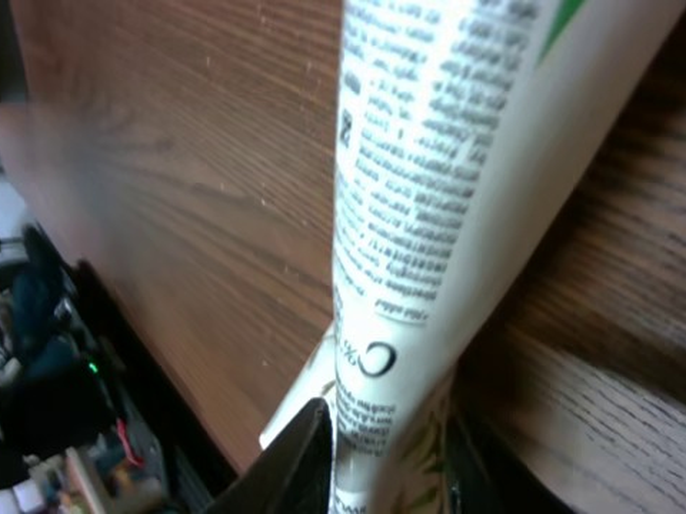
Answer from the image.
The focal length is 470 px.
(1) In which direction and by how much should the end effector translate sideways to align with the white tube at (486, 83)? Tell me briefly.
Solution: My estimate is 12 millimeters to the right.
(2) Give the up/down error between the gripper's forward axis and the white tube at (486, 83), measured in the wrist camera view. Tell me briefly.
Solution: A correction of 67 millimeters up.
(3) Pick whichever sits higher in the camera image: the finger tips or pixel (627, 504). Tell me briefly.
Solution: The finger tips are higher in the camera image.
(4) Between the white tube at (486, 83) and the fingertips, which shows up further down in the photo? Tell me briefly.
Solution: The fingertips are further down in the photo.
